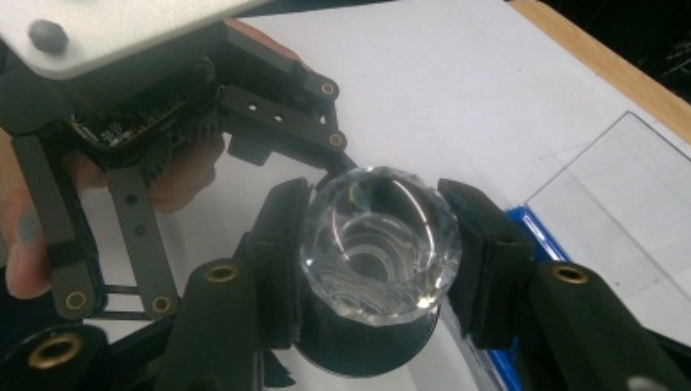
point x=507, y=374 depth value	19.8 cm
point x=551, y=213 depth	28.9 cm
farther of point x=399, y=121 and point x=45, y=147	point x=399, y=121
